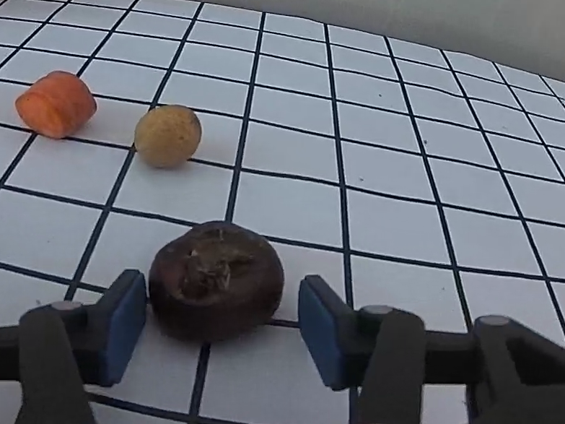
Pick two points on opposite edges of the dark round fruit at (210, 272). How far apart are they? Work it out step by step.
Physical size ≈ 3.3 cm
Endpoints: (192, 228), (237, 335)
Apparent size = √((237 − 192)² + (335 − 228)²) = 116 px
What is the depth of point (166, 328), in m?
0.16
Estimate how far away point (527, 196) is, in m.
0.25
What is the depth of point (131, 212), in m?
0.21
